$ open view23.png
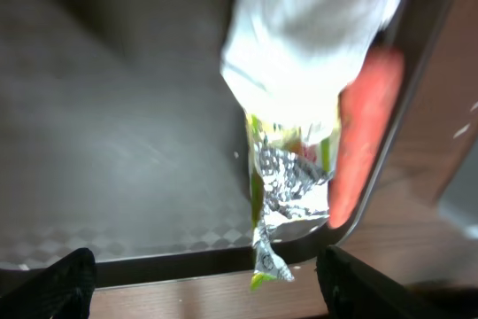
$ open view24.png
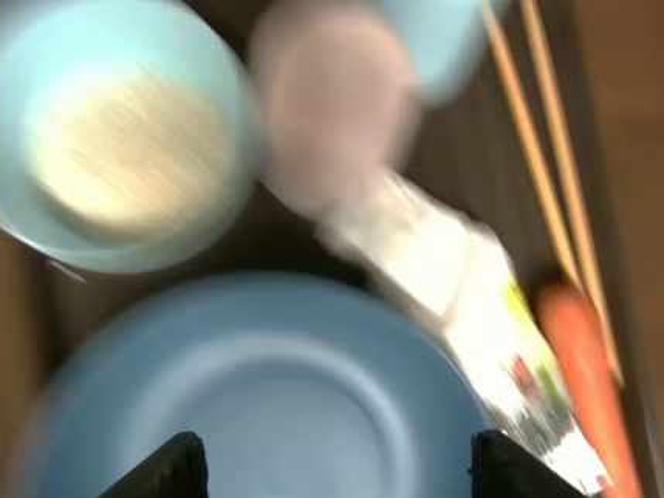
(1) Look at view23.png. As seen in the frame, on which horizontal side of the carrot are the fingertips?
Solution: left
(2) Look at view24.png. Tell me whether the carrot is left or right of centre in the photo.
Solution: right
